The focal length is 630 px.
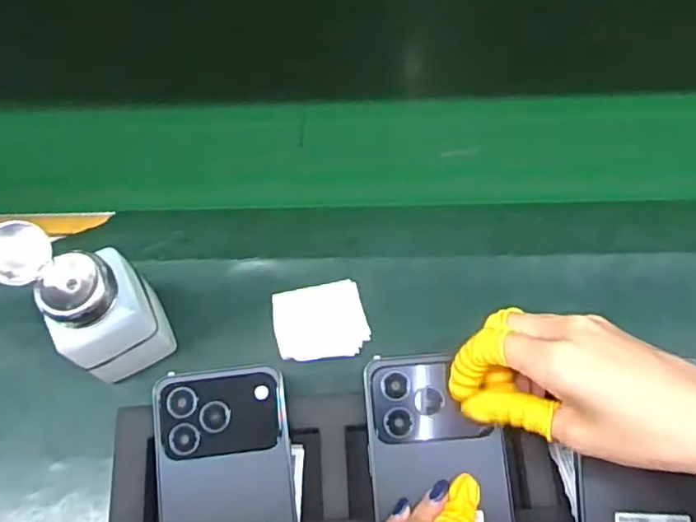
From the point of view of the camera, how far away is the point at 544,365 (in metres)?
0.301

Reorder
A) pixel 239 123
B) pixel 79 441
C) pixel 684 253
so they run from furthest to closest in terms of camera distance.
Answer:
pixel 239 123 > pixel 684 253 > pixel 79 441

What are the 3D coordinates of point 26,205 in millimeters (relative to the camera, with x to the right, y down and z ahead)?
(-248, -43, 480)

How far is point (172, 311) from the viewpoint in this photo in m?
0.427

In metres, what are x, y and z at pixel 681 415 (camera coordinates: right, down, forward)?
(0.146, 0.068, 0.280)

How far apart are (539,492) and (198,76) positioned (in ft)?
1.487

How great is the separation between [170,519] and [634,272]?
0.336 meters

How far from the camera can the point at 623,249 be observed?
44.0cm

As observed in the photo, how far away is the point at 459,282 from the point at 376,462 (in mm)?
138

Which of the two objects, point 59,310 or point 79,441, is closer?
point 59,310

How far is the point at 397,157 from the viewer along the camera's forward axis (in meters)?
0.487

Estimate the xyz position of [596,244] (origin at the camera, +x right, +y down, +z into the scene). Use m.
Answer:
(0.172, -0.012, 0.440)

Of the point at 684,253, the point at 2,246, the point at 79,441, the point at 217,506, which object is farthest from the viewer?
the point at 684,253

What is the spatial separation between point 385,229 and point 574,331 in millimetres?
178

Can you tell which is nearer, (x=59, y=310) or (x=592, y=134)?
(x=59, y=310)

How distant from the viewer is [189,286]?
0.432 m

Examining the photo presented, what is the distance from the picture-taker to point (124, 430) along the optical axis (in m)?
0.370

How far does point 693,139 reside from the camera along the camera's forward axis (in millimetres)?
473

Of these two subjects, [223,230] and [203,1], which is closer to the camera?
[223,230]

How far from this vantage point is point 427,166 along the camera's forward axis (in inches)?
19.06

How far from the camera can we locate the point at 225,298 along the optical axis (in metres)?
0.430

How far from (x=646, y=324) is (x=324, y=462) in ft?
0.749

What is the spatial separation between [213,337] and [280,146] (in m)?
0.165
